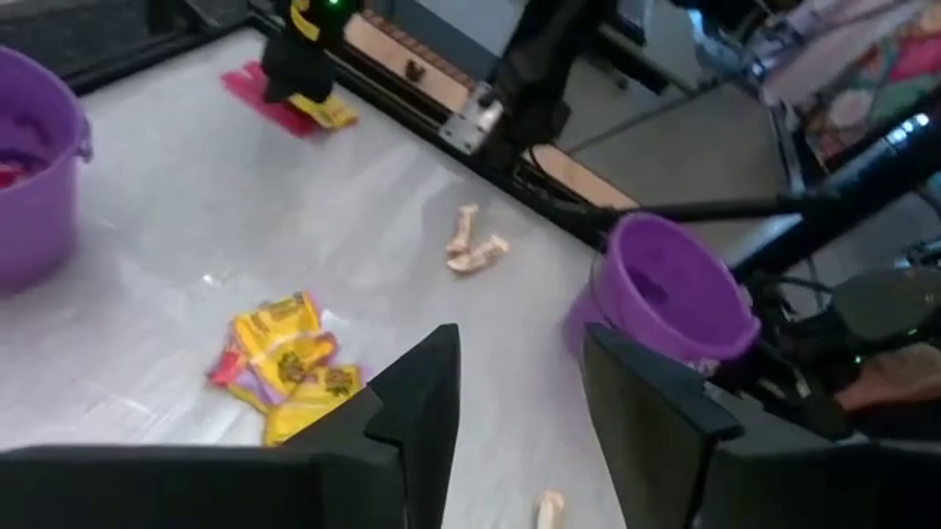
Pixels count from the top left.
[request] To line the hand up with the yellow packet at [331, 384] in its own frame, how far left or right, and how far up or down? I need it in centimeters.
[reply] To line the gripper up with the yellow packet at [331, 384] in its own frame, it should move 12.4 centimeters left and 15.9 centimeters down.
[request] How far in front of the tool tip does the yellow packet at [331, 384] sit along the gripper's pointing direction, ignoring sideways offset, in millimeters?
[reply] 226 millimeters ahead.
